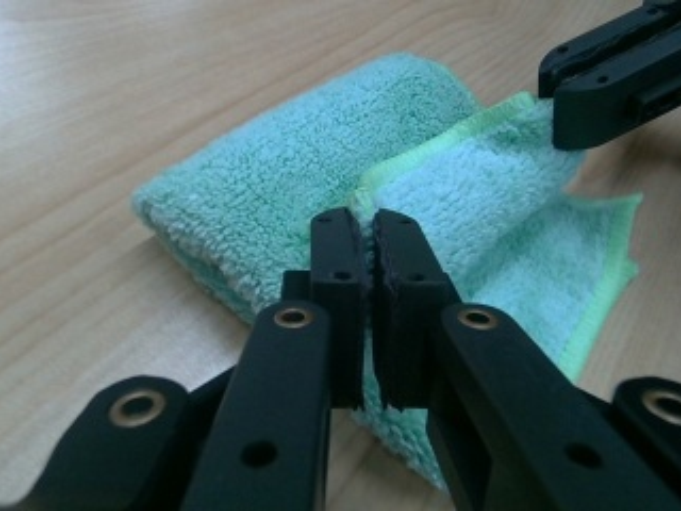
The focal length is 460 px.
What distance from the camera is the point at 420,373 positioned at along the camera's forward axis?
82 mm

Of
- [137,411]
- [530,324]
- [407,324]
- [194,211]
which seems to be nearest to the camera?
[137,411]

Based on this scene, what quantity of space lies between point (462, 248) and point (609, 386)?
72 mm

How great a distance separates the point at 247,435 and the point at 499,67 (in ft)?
0.821

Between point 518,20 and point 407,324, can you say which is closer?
point 407,324

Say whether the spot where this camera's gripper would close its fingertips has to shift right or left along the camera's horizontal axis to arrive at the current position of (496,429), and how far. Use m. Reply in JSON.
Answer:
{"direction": "right", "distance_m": 0.016}

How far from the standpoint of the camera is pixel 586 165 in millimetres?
212

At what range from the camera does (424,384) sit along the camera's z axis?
83 mm

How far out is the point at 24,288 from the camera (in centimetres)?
13.0

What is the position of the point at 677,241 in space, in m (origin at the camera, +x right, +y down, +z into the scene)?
(0.140, -0.006, 0.193)

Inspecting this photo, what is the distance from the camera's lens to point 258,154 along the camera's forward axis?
0.130 meters

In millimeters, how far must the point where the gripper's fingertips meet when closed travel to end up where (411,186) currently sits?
22

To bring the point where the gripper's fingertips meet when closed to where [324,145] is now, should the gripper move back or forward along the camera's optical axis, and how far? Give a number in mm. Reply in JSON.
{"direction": "forward", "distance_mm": 32}

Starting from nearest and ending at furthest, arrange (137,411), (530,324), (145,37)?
(137,411)
(530,324)
(145,37)

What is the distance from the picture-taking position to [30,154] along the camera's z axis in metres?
0.158

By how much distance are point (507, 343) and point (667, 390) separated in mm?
20

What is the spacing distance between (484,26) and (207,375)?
0.831 ft

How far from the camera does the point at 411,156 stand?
123 millimetres

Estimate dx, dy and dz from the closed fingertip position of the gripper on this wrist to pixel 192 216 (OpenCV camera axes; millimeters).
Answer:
(-39, -5, 6)

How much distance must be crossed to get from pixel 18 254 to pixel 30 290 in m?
0.014

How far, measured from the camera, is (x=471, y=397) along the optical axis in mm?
62

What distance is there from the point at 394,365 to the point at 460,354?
0.75 inches

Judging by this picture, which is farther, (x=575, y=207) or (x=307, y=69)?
(x=307, y=69)

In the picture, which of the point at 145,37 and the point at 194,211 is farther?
the point at 145,37

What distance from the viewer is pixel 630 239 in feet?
0.621

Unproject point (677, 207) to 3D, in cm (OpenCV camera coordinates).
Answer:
(15.0, -2.1, 20.7)

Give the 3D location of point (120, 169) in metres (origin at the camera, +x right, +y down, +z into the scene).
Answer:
(-0.078, -0.031, 0.161)
